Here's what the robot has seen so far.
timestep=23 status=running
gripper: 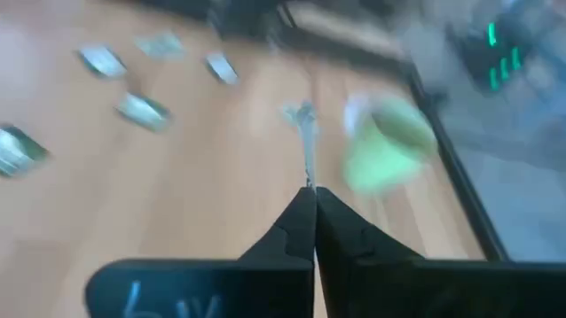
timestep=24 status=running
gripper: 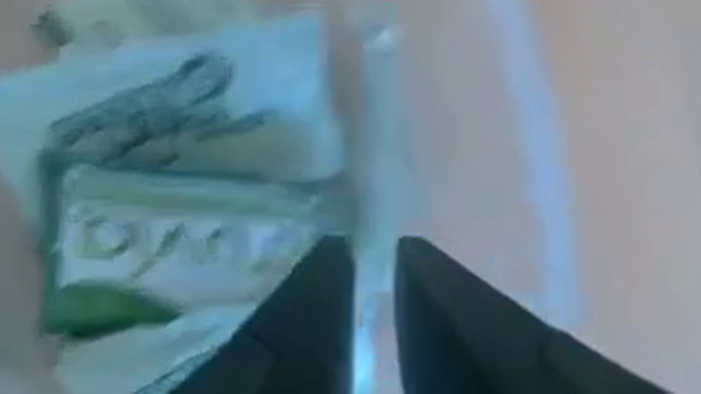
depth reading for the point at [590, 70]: 18.9 cm
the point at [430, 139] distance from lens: 17.0 cm
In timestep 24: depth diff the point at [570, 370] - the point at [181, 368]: -6.1 cm
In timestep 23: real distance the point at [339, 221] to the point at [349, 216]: 0.5 cm
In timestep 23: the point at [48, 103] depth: 31.4 cm
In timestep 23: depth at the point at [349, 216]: 8.1 cm
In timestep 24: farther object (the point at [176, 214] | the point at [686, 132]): the point at [686, 132]
